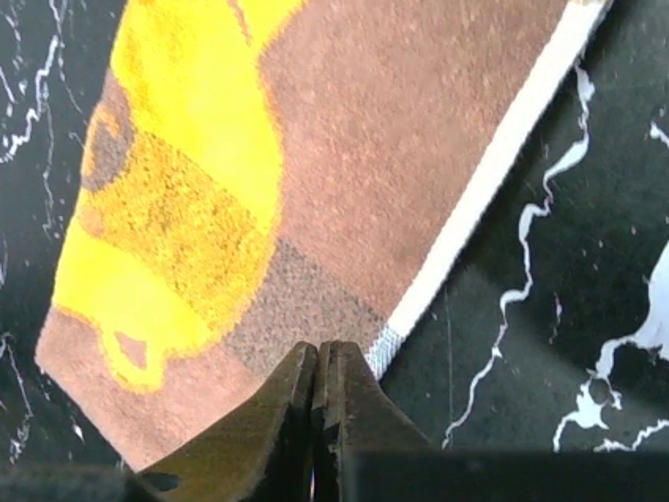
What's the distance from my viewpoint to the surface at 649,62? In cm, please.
15.5 cm

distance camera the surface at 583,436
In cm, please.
18.1 cm

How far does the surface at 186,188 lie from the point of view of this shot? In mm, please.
229 mm

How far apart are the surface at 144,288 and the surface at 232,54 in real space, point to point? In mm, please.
95 mm

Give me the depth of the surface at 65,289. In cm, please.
28.0 cm

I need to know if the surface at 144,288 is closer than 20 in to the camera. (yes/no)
yes

